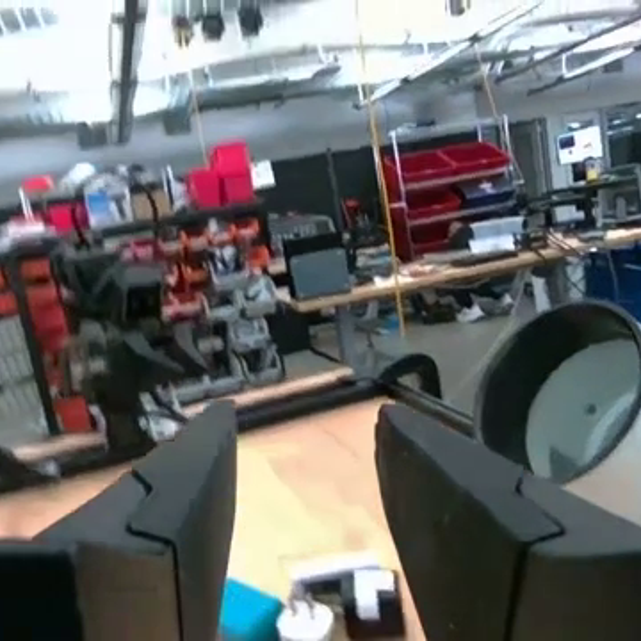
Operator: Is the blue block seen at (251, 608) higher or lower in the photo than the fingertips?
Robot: lower
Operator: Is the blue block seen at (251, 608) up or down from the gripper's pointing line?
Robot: down
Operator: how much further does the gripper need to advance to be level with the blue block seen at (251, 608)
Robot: 182mm
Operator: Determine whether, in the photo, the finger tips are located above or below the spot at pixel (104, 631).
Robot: above
